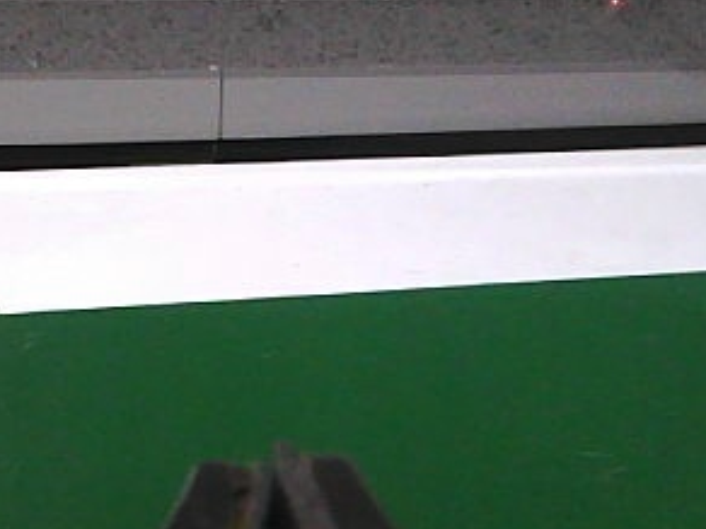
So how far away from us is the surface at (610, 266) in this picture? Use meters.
Depth: 0.571m.
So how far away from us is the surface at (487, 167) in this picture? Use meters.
Depth: 0.624m.
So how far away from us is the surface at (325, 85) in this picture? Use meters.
Depth: 0.593m.
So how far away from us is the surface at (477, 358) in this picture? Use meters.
Depth: 0.412m.
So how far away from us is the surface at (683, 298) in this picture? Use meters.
Depth: 0.449m.
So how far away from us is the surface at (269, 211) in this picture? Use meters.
Depth: 0.578m.
